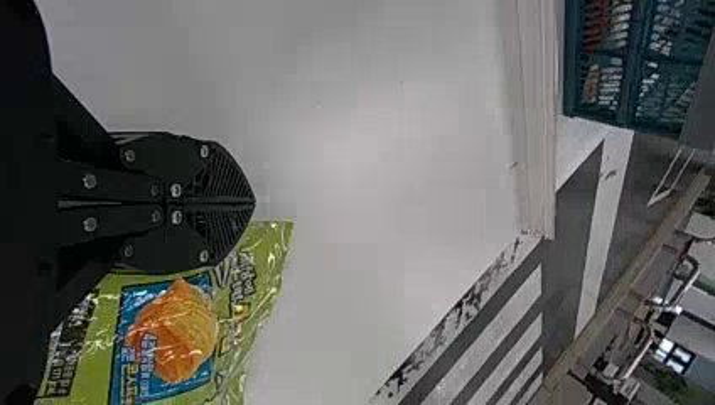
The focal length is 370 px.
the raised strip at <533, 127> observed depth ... 39.2 centimetres
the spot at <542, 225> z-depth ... 50.8 centimetres
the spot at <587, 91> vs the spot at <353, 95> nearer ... the spot at <353, 95>
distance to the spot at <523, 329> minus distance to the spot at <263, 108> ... 328.7 centimetres
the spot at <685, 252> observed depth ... 668.5 centimetres
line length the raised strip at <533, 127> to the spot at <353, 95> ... 23.2 centimetres
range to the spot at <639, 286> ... 650.4 centimetres
